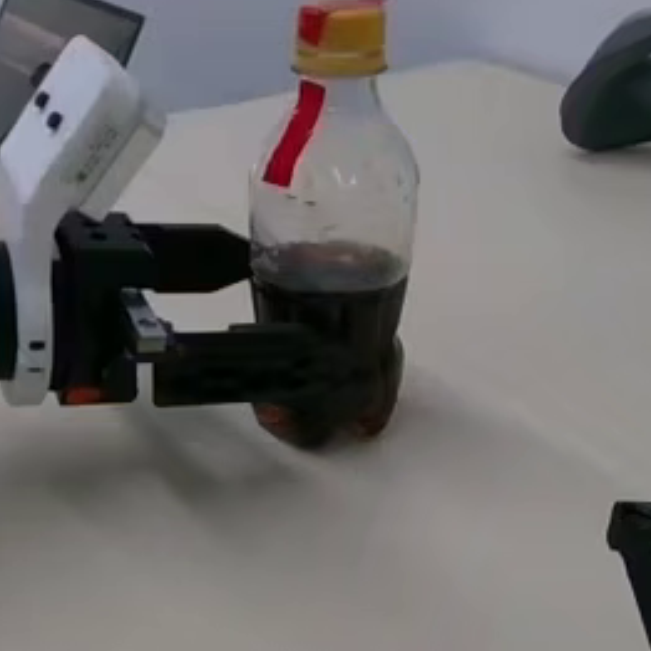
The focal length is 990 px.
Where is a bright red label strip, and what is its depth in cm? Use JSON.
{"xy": [311, 95], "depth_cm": 32.2}
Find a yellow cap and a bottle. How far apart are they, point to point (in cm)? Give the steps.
Yellow cap: pixel (339, 33), depth ≈ 30.5 cm
Bottle: pixel (334, 195), depth ≈ 32.7 cm
Gap in the image plane ≈ 4.5 cm
Depth gap = 32.7 − 30.5 = 2.2 cm
Straight-line distance = √(gap in the image plane² + depth gap²) = √(4.5² + 2.2²) = 5.0 cm
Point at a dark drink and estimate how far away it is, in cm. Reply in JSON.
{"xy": [344, 291], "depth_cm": 34.0}
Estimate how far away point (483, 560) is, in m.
0.322
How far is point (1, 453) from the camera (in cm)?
38.5
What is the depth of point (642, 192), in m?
0.576
